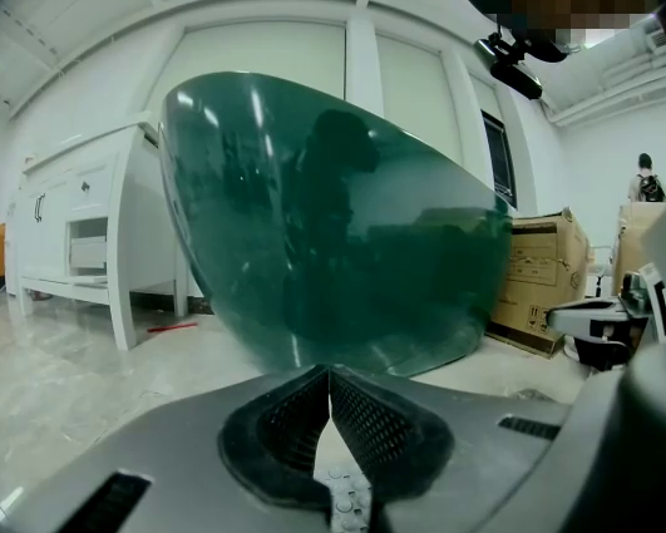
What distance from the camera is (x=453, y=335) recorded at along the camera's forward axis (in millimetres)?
467

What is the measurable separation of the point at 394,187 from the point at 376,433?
341 mm

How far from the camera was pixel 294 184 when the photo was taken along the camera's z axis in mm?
268

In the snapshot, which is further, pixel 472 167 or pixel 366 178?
pixel 472 167

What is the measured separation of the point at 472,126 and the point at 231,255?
2.126 meters

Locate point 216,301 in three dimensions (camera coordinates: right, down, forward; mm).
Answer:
(-253, 75, 369)

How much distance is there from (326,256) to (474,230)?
1.272ft

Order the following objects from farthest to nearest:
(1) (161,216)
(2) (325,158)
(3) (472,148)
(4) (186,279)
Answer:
1. (3) (472,148)
2. (4) (186,279)
3. (1) (161,216)
4. (2) (325,158)

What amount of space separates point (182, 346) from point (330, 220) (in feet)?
2.118

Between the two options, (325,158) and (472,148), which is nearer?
(325,158)

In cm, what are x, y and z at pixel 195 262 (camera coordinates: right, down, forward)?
(-29.6, -1.0, 35.4)

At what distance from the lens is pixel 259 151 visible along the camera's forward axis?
24.6cm

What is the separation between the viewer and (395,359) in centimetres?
40.7

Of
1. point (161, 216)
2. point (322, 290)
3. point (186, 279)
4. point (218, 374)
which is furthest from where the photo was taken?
point (186, 279)

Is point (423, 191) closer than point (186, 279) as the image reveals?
Yes

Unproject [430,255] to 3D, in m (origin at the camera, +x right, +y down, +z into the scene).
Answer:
(0.205, -0.024, 0.373)

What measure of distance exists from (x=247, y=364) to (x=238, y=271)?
32.3cm

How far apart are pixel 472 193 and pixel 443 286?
238 millimetres

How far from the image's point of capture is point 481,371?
1.457ft

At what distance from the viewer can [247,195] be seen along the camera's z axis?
27.1cm

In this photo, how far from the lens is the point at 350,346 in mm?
364

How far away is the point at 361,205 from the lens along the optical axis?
30.5 centimetres

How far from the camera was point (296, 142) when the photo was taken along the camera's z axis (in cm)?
25.3
